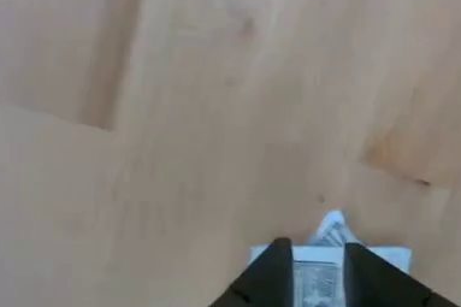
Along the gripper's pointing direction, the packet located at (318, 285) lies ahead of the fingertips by 3.6 cm.
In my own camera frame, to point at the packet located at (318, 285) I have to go down.
